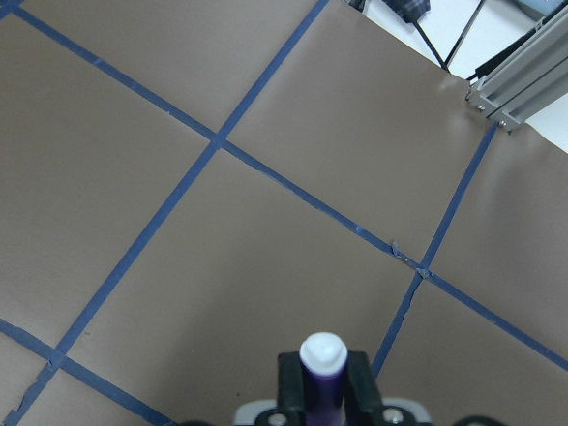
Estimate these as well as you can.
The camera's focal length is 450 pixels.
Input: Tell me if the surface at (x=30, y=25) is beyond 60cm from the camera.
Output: No
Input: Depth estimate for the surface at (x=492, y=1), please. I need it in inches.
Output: 27.1in
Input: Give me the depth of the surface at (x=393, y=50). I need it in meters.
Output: 0.533m
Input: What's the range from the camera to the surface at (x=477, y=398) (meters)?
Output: 0.433m
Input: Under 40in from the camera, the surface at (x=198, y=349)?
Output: Yes
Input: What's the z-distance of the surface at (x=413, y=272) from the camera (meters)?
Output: 0.457m
